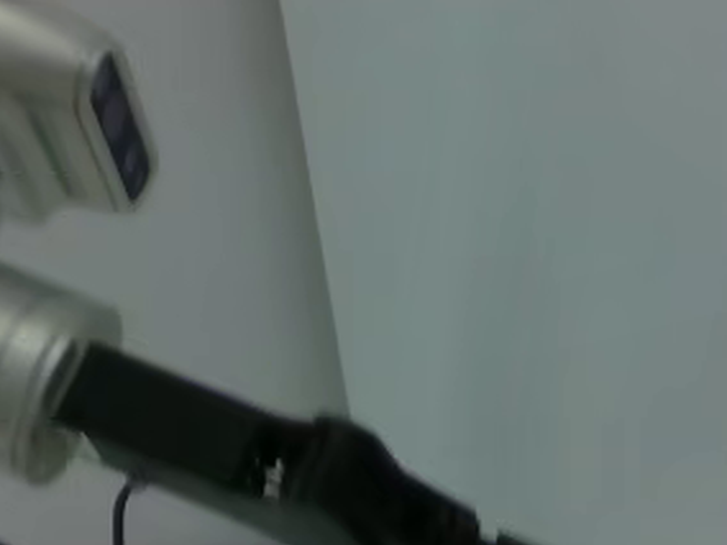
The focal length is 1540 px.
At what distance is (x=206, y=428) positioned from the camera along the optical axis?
15.20 inches

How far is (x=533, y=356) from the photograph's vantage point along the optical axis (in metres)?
0.786

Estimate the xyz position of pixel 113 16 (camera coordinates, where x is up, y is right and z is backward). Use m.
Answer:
(0.143, -0.140, -0.892)

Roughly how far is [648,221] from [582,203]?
0.045 meters

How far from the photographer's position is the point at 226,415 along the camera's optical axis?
0.387 meters

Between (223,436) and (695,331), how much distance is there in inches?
13.90

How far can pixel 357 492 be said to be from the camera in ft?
1.254

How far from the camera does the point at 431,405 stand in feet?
2.863

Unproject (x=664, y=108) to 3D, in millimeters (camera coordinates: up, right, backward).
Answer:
(71, 131, -678)

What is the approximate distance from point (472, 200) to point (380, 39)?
11.0 centimetres

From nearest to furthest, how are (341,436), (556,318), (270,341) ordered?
(341,436) < (556,318) < (270,341)

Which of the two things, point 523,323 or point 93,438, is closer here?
point 93,438

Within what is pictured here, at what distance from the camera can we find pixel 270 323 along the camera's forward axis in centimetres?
94.8

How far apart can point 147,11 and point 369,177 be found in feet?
0.522

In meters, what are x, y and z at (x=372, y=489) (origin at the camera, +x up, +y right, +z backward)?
(-0.055, 0.002, -0.386)

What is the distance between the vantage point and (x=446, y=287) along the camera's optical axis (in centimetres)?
84.0

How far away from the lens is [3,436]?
39.4cm

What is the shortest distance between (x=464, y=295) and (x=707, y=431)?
180 millimetres

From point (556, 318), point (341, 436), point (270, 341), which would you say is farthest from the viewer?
point (270, 341)

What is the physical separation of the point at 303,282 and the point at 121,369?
0.568 meters

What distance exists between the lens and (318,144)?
92.5 cm

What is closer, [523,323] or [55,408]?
[55,408]
